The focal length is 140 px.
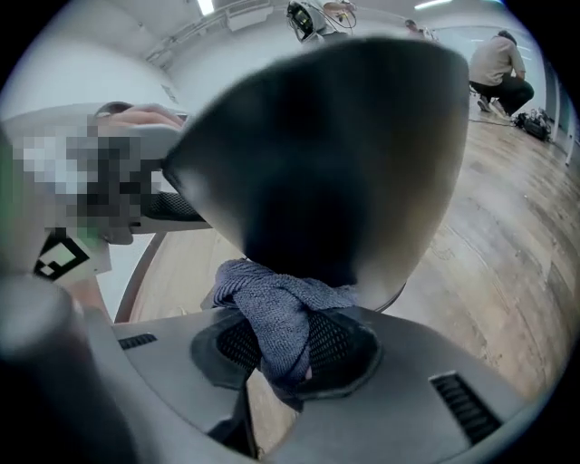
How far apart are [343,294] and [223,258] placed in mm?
403

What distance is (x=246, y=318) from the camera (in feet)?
0.227

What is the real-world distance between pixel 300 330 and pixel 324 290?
0.030 meters

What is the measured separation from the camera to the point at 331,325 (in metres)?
0.065

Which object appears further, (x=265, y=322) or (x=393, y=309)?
(x=393, y=309)

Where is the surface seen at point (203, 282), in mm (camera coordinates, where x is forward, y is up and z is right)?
(370, -163, -264)

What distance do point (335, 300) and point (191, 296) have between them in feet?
1.503

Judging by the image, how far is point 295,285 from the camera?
0.076m

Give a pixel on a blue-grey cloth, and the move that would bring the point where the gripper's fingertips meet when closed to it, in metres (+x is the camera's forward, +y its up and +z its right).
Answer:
(273, 313), offset (-0.041, 0.009, -0.001)

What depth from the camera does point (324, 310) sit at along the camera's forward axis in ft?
0.246

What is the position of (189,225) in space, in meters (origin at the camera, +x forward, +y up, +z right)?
(0.117, 0.004, -0.096)

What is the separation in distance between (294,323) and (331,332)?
0.022 meters

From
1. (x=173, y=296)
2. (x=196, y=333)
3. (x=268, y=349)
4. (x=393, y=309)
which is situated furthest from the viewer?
(x=173, y=296)

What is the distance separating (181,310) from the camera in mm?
304

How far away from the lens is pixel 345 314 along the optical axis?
0.066 metres

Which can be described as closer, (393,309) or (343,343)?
(343,343)

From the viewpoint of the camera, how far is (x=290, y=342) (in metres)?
0.070

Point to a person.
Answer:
(500,59)

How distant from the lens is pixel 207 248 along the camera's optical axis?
0.486 m
